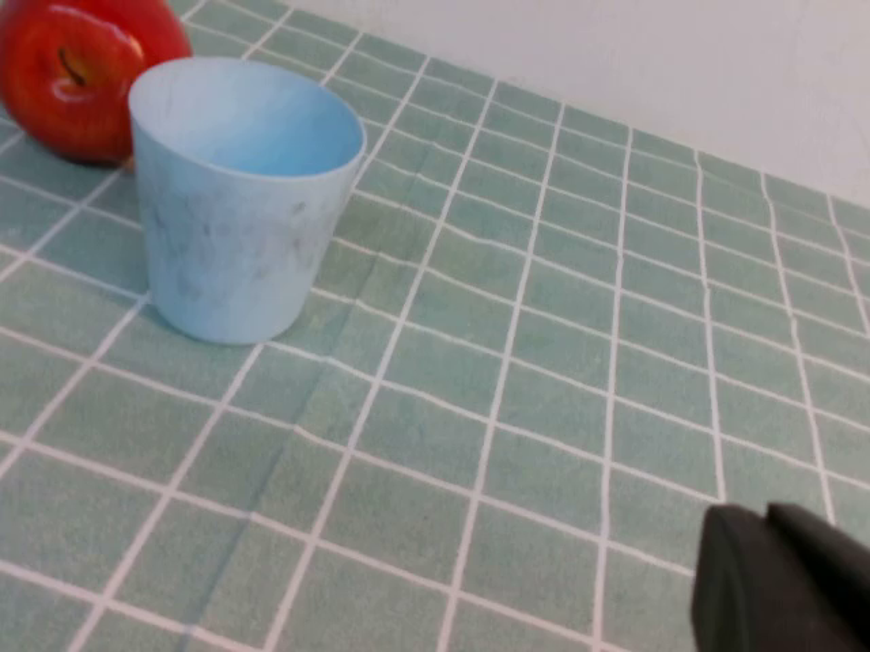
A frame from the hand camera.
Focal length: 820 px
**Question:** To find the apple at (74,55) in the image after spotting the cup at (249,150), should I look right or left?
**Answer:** Left.

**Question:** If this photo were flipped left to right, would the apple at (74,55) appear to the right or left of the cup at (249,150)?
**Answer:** Right.

